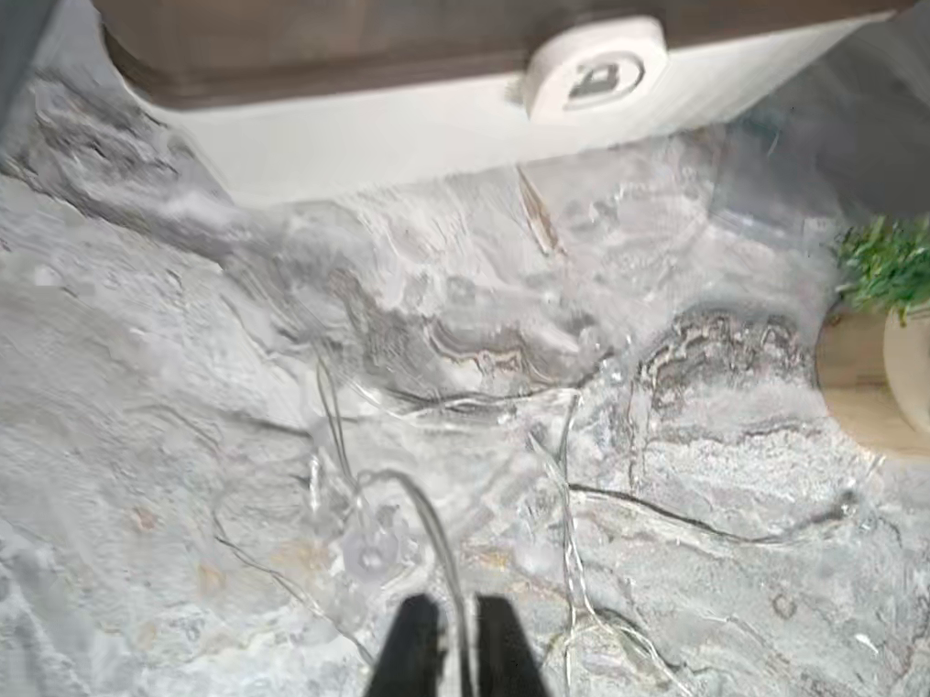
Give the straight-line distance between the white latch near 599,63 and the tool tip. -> 0.177 m away.
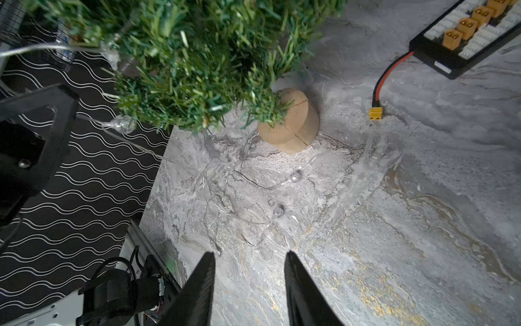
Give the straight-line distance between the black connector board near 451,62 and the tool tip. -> 0.298 m away.
